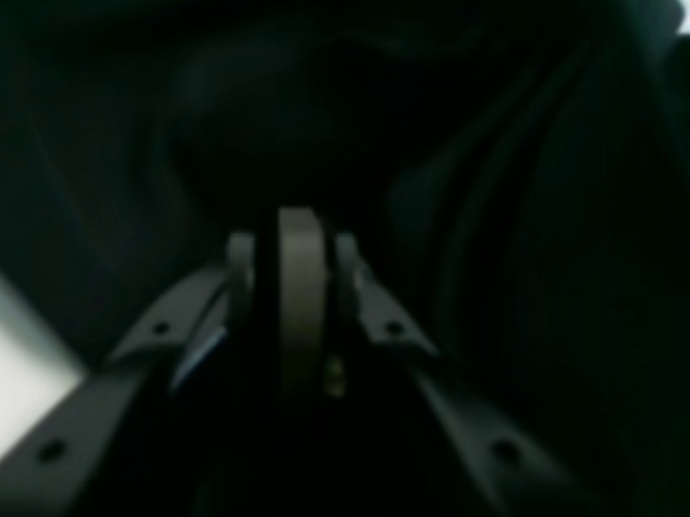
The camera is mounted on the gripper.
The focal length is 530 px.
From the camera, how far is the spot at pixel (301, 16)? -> 14.8 centimetres
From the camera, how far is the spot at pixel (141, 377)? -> 6.9 centimetres
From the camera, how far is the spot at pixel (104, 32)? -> 13.2 centimetres
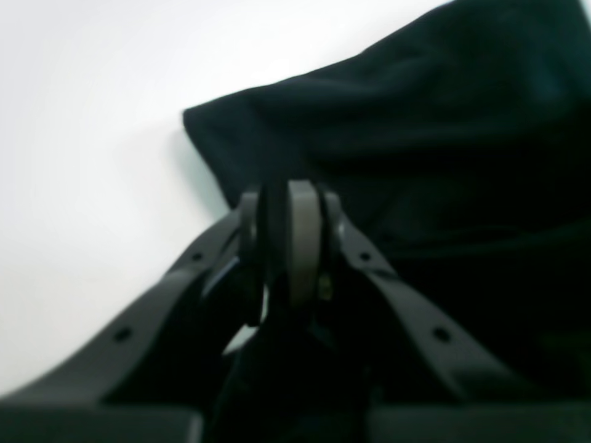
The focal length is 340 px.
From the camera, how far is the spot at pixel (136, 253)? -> 17.3 centimetres
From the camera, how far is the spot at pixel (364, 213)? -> 16.8 centimetres
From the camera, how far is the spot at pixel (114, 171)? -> 19.1 centimetres
